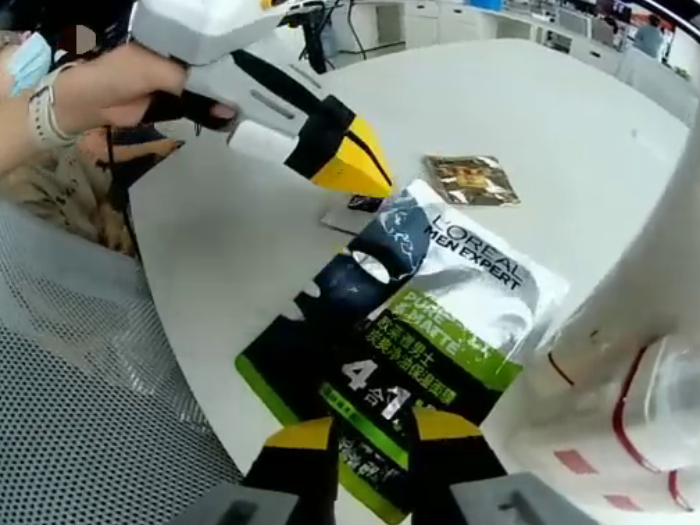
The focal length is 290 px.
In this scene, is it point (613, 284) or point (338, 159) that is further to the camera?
point (338, 159)

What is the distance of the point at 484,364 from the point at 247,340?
0.405 ft

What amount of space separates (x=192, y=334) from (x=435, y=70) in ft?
1.528

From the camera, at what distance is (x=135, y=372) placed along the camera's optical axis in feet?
0.493

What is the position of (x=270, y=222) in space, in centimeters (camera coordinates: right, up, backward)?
(-5.7, 2.9, -20.2)

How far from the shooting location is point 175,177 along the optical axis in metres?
0.279

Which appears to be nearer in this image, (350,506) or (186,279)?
(350,506)

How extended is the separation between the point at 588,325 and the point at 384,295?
10.2 cm

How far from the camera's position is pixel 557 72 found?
0.398 meters

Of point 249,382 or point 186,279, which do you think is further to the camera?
point 186,279

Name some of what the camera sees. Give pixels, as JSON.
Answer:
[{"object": "grey mesh chair", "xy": [57, 413]}]

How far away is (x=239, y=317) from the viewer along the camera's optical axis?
0.160m

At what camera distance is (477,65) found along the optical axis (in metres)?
0.389

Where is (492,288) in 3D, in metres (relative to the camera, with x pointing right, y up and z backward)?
(0.077, -0.013, -0.146)

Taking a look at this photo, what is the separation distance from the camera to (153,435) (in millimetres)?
127

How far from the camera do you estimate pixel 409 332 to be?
137 mm

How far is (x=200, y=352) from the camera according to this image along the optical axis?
0.151 meters

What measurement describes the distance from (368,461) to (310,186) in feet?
0.618
